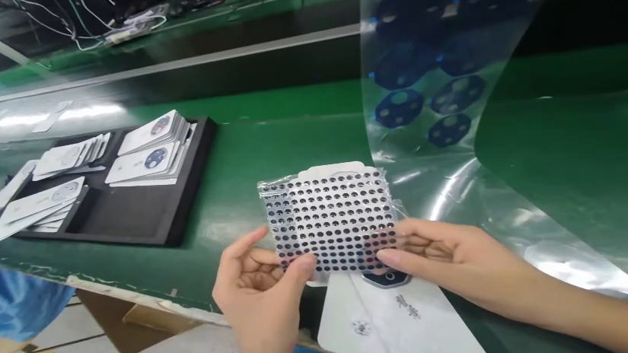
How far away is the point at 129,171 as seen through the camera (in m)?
0.391

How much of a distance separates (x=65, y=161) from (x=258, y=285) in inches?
20.08

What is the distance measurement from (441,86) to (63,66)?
4.671 feet

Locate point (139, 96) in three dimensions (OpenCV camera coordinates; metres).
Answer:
(-0.836, -0.510, 1.010)

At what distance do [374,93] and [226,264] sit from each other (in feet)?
0.815

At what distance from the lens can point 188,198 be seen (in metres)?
0.351

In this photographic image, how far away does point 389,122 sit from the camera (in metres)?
0.261

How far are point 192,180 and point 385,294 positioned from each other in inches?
12.35

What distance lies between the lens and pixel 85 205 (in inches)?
15.65

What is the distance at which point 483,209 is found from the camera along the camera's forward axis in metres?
0.301

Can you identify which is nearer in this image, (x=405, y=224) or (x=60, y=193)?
(x=405, y=224)

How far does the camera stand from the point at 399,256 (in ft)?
0.740

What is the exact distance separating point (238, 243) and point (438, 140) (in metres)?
0.258

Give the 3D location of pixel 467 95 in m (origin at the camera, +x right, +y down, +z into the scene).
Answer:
(0.146, -0.106, 0.263)

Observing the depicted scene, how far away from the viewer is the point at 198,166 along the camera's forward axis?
38.0 centimetres

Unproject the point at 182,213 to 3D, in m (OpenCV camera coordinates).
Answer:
(-0.198, 0.075, 0.340)

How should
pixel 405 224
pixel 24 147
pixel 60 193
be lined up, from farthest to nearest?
pixel 24 147 → pixel 60 193 → pixel 405 224

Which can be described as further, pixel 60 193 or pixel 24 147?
pixel 24 147

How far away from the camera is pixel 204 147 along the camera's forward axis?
400mm

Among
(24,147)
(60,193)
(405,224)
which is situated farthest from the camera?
(24,147)

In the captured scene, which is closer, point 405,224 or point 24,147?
point 405,224

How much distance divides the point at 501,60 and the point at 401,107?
88 millimetres

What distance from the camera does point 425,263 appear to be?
215 millimetres
